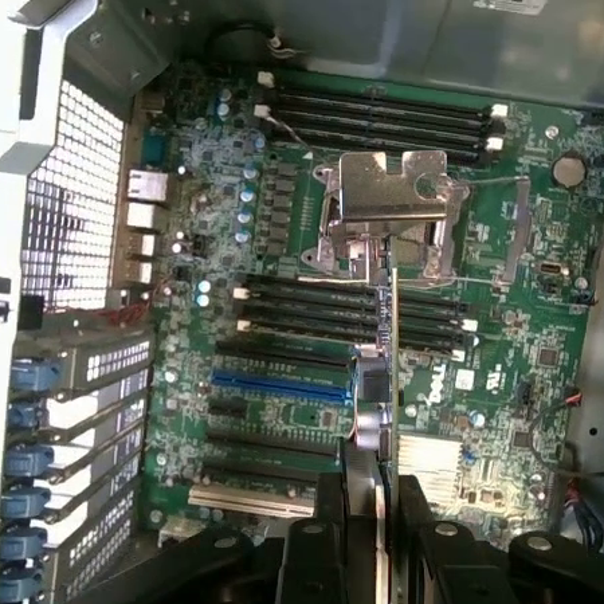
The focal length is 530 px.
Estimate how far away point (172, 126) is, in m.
0.346
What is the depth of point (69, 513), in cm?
26.8
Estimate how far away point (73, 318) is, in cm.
28.2
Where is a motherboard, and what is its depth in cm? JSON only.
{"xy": [265, 318], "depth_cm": 34.8}
